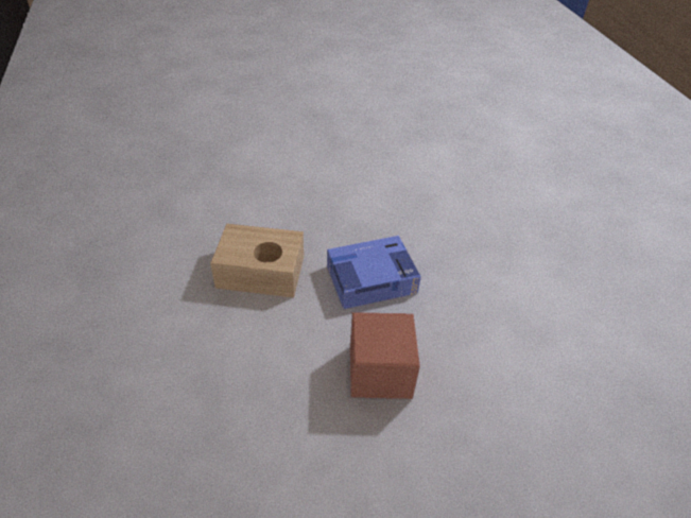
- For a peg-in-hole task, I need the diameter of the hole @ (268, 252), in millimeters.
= 23
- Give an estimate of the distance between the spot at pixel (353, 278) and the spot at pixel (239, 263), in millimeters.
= 91
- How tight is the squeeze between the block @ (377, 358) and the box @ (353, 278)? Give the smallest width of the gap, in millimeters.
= 35
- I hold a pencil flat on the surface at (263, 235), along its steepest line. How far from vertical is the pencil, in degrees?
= 90
